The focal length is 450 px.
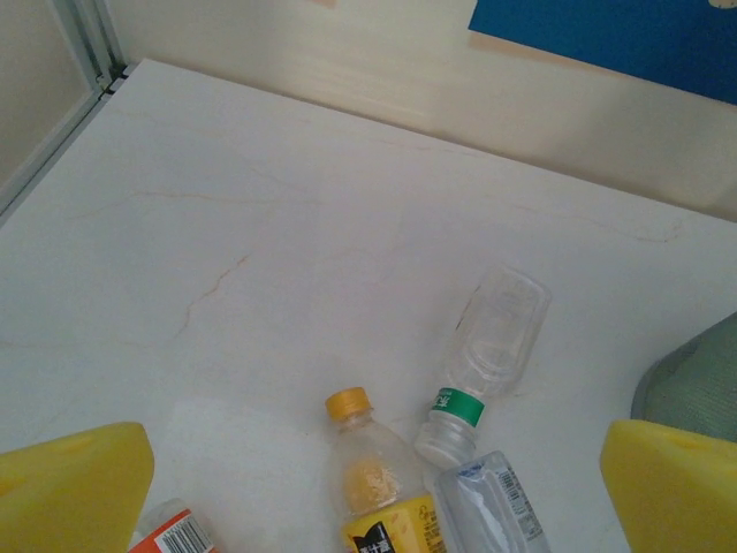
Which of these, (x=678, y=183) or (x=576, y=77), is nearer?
(x=576, y=77)

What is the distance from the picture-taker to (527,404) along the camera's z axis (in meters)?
0.377

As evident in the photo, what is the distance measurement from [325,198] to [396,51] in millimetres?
167

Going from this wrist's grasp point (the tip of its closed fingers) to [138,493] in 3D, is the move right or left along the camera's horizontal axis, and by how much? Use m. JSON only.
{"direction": "left", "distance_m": 0.048}

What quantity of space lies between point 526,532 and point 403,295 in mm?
206

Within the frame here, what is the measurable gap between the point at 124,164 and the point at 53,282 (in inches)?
5.40

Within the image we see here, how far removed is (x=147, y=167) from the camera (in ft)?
1.446

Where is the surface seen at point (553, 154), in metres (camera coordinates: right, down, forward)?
(0.212, -0.139, 0.519)

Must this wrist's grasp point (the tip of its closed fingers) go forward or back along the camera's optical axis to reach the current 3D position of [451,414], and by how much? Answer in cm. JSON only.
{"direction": "forward", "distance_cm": 22.7}

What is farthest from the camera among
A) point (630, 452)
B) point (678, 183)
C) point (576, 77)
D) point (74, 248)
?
point (678, 183)

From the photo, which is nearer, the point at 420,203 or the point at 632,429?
the point at 632,429

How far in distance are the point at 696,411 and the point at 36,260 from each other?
20.61 inches

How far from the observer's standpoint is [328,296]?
1.313 feet

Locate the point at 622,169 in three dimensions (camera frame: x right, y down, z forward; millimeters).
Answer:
(290, -121, 515)

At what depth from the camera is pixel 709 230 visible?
0.519m

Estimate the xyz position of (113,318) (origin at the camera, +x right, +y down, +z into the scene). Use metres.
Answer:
(-0.205, 0.034, 0.360)

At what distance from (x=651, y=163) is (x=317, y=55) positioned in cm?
38.6

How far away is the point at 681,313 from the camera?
0.451 m

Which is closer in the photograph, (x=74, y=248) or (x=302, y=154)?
(x=74, y=248)

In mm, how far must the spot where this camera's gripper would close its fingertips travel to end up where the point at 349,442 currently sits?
223

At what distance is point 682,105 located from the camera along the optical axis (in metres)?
0.439

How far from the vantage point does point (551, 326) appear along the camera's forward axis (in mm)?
420

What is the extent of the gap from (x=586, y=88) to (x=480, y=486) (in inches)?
15.14

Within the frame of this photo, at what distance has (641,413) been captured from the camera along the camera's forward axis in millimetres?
374

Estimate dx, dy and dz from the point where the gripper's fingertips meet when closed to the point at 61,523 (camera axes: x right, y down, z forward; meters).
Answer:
(-0.049, 0.003, -0.024)

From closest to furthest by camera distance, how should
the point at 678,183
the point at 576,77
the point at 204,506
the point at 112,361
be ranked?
the point at 204,506 → the point at 112,361 → the point at 576,77 → the point at 678,183

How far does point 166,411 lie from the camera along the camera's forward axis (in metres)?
0.331
